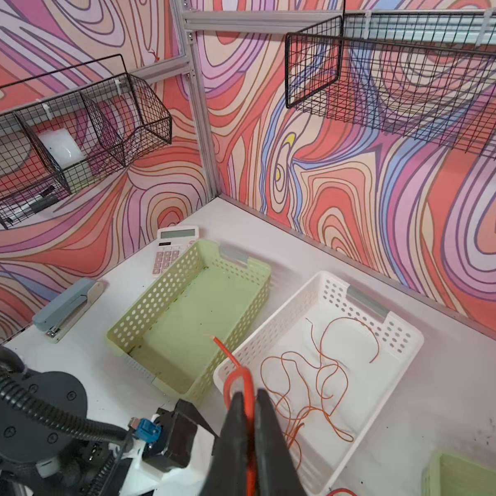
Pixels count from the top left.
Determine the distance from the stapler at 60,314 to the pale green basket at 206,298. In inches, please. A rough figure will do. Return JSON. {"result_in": 12}
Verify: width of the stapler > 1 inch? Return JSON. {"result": true}
